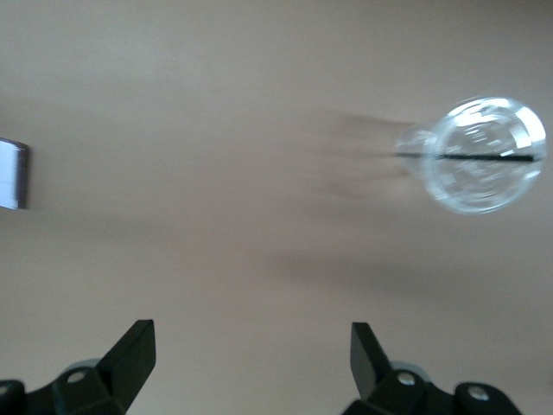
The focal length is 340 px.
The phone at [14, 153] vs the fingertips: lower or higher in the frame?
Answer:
higher
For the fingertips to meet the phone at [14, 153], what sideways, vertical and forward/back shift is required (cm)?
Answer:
left by 31.2 cm, up by 9.9 cm and forward by 26.0 cm
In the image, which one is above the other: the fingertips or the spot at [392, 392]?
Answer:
the fingertips
